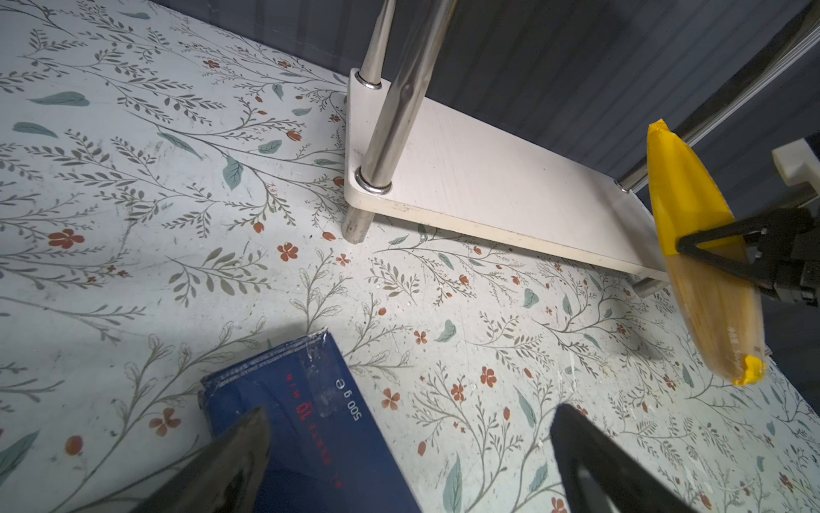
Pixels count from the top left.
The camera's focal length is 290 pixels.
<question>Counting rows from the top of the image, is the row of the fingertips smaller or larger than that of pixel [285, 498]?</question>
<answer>The row number is smaller for the fingertips.</answer>
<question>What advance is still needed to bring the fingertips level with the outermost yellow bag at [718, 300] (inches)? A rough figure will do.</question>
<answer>Roughly 7 in.</answer>
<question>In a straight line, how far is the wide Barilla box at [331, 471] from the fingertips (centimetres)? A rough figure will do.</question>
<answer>Estimated at 7 cm.</answer>
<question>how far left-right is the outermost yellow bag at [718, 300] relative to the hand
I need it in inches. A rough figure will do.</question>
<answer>12 in right.</answer>
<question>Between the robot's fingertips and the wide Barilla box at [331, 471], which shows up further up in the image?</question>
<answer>The robot's fingertips are further up in the image.</answer>
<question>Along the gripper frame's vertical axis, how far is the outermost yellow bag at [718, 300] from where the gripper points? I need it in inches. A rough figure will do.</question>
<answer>It's 3 in down in the gripper's frame.</answer>
